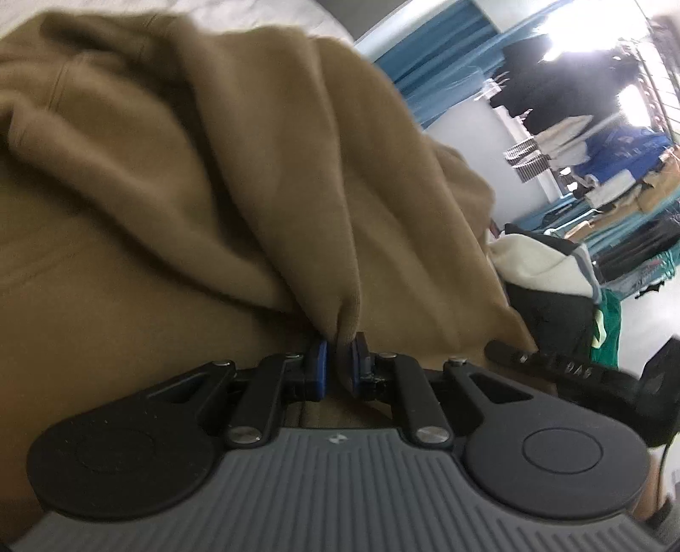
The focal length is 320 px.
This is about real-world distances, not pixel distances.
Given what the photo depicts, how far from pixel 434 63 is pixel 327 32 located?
154.1 cm

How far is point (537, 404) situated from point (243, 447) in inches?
2.72

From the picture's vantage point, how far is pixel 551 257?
0.609 metres

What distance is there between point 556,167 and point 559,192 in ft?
2.124

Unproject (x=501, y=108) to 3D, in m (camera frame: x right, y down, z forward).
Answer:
(1.118, -1.113, 1.800)

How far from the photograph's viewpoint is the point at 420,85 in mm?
1811

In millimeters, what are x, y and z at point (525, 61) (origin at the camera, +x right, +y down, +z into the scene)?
(1065, -1193, 1298)

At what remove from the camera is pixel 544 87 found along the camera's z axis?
40.50 inches

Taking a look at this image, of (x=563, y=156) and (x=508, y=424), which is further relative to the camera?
(x=563, y=156)

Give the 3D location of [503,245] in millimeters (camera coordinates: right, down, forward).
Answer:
(384, -55, 676)

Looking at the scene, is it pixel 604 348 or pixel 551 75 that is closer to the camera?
pixel 604 348

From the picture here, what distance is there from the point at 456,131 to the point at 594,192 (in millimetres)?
1166

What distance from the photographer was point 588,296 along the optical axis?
1.878 feet

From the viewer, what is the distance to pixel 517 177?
2042mm

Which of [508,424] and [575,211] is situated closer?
[508,424]

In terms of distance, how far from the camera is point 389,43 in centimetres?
156.1

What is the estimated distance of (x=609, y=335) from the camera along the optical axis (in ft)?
1.849

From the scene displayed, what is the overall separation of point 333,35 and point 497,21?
1.647 m

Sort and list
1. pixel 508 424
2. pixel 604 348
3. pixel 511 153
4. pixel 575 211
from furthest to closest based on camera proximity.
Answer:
pixel 511 153 > pixel 575 211 > pixel 604 348 > pixel 508 424

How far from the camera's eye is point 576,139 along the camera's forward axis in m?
1.301

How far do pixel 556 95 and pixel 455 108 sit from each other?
38.56 inches

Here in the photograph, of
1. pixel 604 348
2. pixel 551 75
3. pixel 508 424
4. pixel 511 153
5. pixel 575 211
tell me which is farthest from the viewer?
pixel 511 153

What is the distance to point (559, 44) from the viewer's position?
113.4 centimetres
